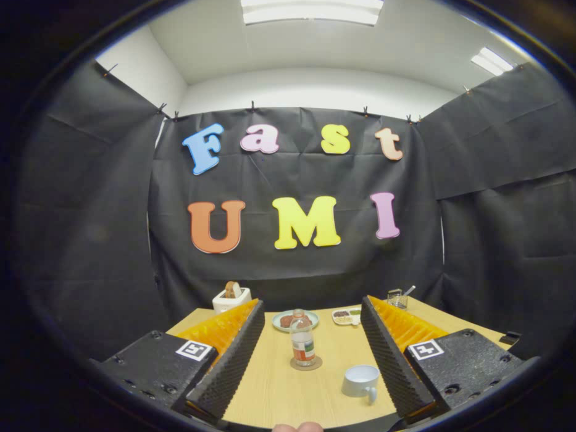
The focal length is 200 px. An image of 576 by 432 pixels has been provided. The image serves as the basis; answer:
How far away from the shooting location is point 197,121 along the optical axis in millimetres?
1159

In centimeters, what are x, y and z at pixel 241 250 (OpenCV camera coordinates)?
(-23.8, 19.7, 98.4)

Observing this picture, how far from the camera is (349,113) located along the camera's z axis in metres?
1.25

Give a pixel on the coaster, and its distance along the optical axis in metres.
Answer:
[317,364], 0.427 metres

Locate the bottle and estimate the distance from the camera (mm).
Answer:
[302, 339], 426 mm

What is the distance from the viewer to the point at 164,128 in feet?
3.58

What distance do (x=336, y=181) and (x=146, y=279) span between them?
1.24m

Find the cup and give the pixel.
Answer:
[361,381]

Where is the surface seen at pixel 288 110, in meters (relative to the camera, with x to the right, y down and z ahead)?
(-0.023, -0.835, 1.218)

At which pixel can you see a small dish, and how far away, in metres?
(346, 316), 0.734 metres

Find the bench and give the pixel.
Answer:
(275, 389)

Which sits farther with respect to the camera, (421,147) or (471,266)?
(421,147)

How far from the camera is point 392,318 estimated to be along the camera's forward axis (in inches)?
3.78

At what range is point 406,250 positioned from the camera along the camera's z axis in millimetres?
1033

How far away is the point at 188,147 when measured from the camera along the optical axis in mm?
1115

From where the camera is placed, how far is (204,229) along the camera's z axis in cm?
99.9

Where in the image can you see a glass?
(397, 298)

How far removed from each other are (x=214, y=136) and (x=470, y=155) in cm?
157.6

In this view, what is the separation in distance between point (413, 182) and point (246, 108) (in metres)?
1.27

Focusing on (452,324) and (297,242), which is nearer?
(452,324)

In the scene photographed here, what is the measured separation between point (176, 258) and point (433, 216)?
1.55 m

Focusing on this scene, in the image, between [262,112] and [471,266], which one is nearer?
[471,266]

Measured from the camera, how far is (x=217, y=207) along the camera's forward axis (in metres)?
1.04
